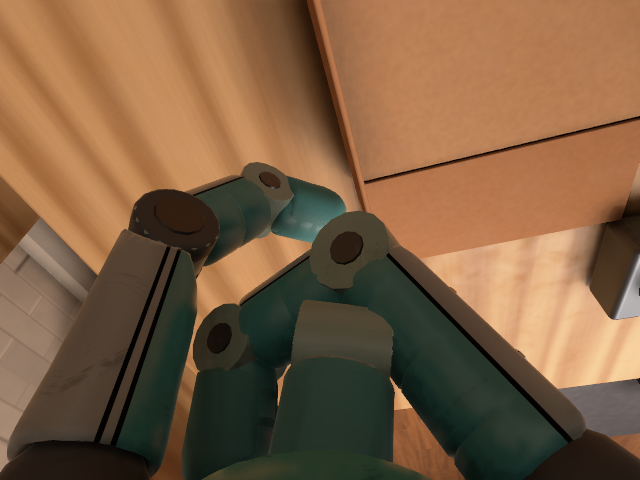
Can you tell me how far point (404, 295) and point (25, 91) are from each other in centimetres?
31.5

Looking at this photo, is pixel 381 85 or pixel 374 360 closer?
pixel 374 360

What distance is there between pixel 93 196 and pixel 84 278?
1250mm

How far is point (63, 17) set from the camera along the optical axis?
235 millimetres

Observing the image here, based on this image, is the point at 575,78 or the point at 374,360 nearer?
the point at 374,360

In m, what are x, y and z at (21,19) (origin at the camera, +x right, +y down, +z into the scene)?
(-0.183, -0.135, 0.235)

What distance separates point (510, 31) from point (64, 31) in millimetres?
279

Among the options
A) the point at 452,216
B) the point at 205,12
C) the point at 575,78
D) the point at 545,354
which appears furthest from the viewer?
the point at 545,354

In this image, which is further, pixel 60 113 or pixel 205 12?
pixel 60 113

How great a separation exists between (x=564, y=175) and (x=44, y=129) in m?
0.401

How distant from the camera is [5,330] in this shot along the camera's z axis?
1127 mm

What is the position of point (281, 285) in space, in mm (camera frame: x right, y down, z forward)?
(-8, 10, 81)

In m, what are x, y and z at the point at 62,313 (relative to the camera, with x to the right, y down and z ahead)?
(-0.890, 0.254, 1.327)

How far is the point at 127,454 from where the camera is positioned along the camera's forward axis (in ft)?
0.166

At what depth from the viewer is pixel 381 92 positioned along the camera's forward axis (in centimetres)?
26.5

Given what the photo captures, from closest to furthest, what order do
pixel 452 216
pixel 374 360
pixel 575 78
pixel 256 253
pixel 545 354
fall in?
pixel 374 360, pixel 575 78, pixel 452 216, pixel 256 253, pixel 545 354

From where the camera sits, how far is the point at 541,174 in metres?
0.307

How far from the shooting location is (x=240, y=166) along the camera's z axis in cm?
30.6

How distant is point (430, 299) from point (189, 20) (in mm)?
247

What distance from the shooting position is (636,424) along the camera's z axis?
2340 millimetres

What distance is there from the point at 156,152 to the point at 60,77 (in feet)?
0.244

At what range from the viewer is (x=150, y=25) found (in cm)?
23.8

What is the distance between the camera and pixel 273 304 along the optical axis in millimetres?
79
